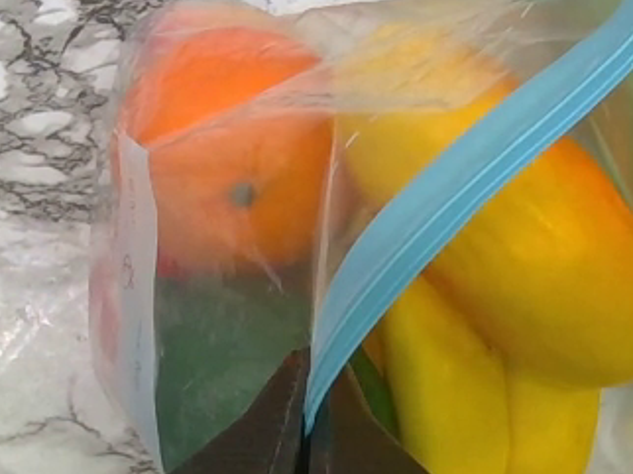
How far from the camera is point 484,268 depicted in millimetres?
191

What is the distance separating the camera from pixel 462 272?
0.196m

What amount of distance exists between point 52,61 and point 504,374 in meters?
0.239

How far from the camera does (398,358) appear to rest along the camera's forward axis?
0.220m

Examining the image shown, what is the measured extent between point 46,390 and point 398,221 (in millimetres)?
253

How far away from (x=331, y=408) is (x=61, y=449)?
0.243m

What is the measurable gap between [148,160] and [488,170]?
13.0 centimetres

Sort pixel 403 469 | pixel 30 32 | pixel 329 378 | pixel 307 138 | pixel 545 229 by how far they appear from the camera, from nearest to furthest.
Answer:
1. pixel 403 469
2. pixel 329 378
3. pixel 545 229
4. pixel 307 138
5. pixel 30 32

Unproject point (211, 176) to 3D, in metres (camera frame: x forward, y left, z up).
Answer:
(0.215, 0.029, 0.017)

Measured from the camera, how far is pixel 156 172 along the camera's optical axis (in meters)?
0.214

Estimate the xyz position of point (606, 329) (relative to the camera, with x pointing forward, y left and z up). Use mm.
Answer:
(194, -75, -24)

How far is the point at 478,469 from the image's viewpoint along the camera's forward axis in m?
0.221

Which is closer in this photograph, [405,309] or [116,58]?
[405,309]

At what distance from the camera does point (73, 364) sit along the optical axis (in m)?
0.325

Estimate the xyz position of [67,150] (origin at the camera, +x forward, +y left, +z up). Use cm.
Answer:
(33.8, 10.7, 3.7)

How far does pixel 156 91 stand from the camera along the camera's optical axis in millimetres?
231

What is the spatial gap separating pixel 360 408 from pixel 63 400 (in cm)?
24.3

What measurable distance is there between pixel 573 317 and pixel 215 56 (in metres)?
0.128

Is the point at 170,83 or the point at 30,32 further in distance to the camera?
the point at 30,32

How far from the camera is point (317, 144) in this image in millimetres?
211

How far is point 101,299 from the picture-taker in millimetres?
314

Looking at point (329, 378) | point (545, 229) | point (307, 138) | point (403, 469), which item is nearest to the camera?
point (403, 469)

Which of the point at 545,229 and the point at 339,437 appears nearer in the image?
the point at 339,437
